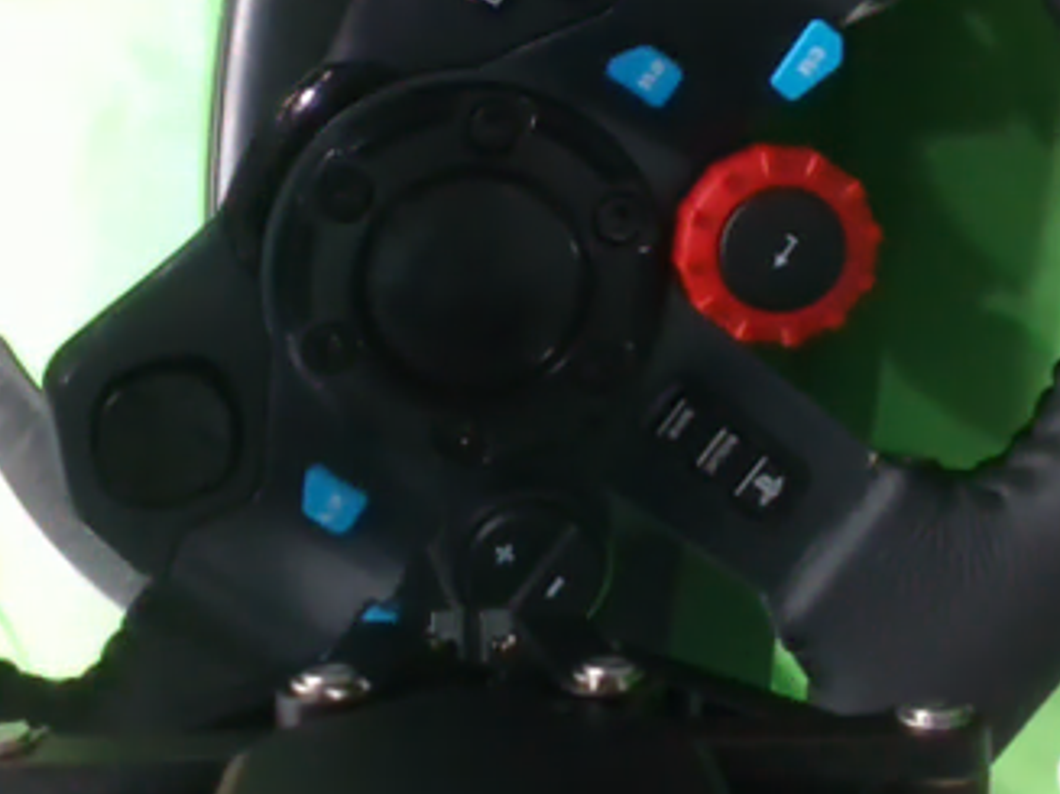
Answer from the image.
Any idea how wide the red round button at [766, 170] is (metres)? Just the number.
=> 0.036
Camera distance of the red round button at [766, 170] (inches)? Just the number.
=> 10.1
